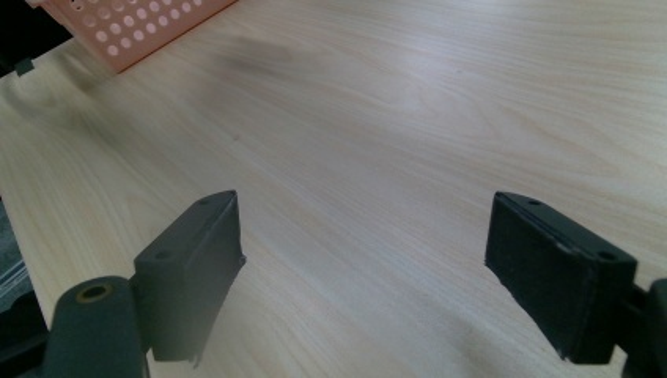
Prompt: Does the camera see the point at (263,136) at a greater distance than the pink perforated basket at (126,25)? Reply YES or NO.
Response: NO

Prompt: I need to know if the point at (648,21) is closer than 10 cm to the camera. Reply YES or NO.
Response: NO

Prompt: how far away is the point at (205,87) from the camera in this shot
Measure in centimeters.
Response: 30.1 cm

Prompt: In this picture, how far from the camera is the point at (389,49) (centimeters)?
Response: 26.9 cm

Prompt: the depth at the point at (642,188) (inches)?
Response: 6.0 in

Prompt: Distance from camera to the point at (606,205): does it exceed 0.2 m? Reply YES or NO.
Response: NO

